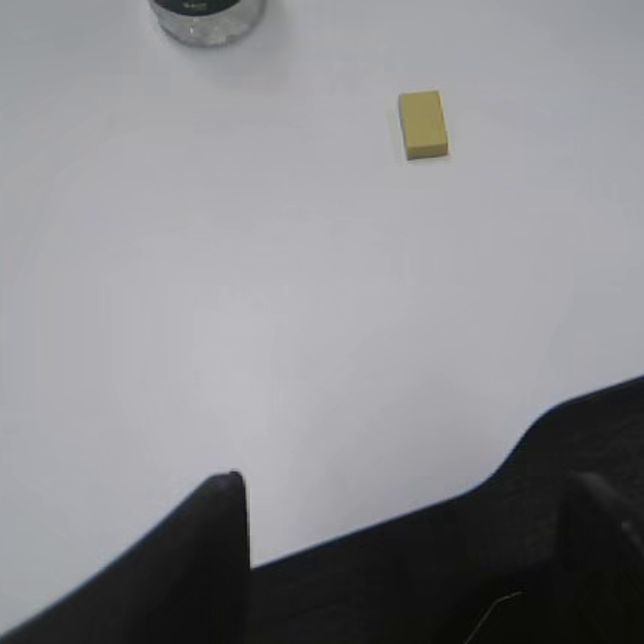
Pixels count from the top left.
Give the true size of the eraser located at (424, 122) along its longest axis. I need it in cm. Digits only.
3.5
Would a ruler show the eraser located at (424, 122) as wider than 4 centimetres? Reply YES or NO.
NO
